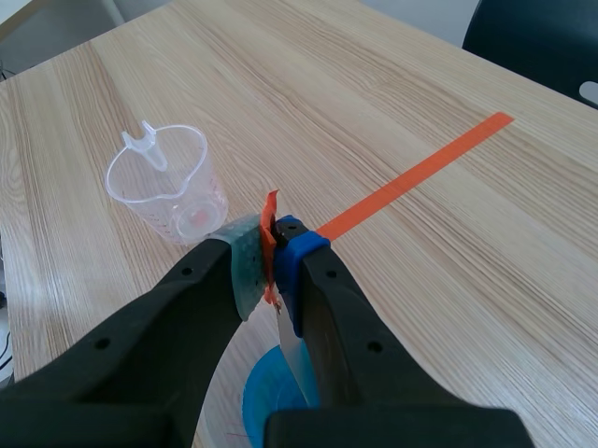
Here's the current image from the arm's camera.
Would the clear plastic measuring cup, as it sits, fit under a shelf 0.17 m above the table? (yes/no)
yes
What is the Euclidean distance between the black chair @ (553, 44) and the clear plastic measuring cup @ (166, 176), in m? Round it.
0.54 m
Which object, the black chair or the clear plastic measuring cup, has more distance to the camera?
the black chair
